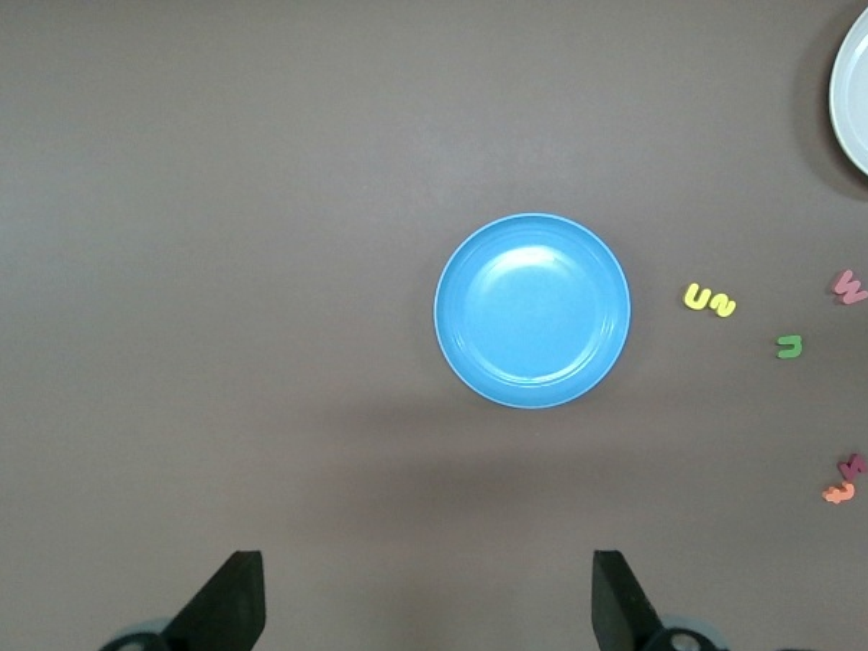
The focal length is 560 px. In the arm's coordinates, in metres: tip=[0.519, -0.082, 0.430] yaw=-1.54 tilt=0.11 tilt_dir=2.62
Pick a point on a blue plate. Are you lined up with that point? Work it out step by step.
Blue plate: at (533, 295)
Spot straight below the gripper: (479, 336)
Error right in the picture: about 0.056 m
Error up in the picture: about 0.041 m
Picture right, in the arm's axes = (cos(yaw), sin(yaw)) = (cos(-1.54), sin(-1.54)) = (0.031, -1.000)
Picture up, in the arm's axes = (-sin(yaw), cos(yaw)) = (1.000, 0.031)
Move = error right * picture right + error up * picture up = 0.056 * (0.031, -1.000) + 0.041 * (1.000, 0.031) = (0.043, -0.055) m
New position = tip + move = (0.519, -0.082) + (0.043, -0.055) = (0.562, -0.137) m
Length of the move = sqrt(0.043^2 + (-0.055)^2) = 0.070 m
Lined up (within 0.02 m)? 0.070 >= 0.02, so no
